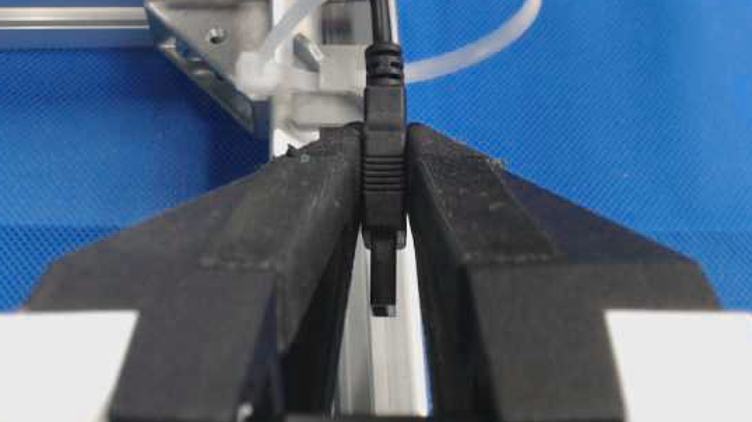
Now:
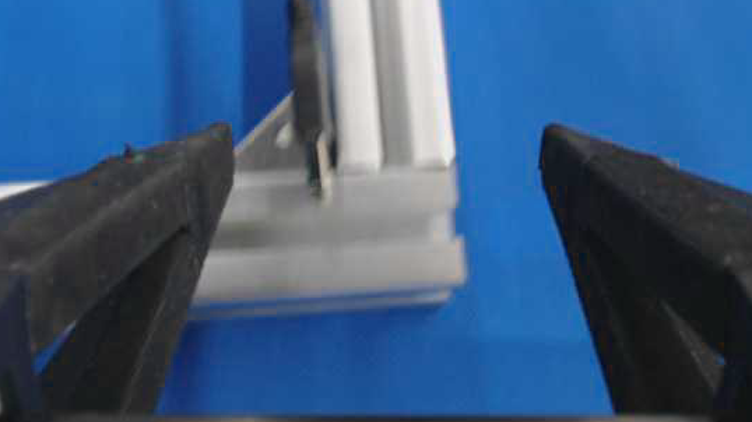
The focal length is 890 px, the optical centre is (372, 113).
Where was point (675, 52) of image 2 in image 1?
out of view
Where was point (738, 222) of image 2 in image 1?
on the gripper
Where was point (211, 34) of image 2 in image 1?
out of view
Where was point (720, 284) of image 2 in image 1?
on the gripper
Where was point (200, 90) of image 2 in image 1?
out of view
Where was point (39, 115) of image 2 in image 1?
out of view
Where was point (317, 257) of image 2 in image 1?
out of view
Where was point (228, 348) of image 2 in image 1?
out of view
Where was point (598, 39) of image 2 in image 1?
out of view
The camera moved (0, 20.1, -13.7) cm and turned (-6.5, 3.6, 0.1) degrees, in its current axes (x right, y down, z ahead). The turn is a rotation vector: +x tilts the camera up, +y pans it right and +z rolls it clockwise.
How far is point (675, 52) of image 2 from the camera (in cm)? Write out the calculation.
In image 1: out of view, so can't triangulate
Depth ≈ 28.6 cm
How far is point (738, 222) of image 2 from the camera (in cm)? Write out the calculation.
In image 1: it moves with the camera, so can't triangulate
Depth ≈ 9.5 cm
